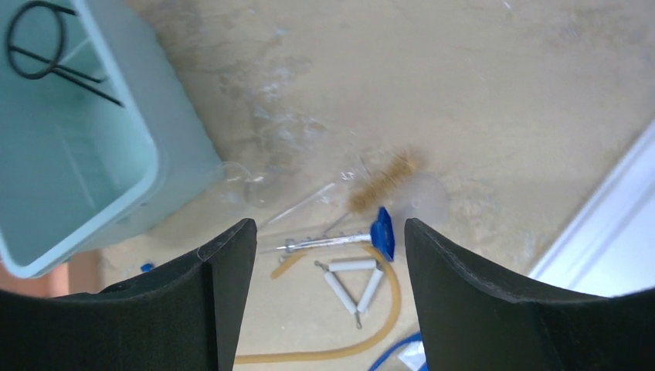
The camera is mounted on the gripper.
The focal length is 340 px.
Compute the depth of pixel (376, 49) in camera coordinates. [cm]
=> Estimated at 38.1 centimeters.
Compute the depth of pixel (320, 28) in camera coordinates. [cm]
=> Estimated at 39.8 centimeters.
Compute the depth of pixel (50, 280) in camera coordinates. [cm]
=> Estimated at 47.3 centimeters.
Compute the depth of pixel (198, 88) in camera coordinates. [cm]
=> Estimated at 44.2 centimeters.
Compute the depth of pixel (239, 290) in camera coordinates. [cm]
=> Estimated at 12.3 centimeters.
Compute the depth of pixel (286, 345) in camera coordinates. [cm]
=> Estimated at 40.8 centimeters.
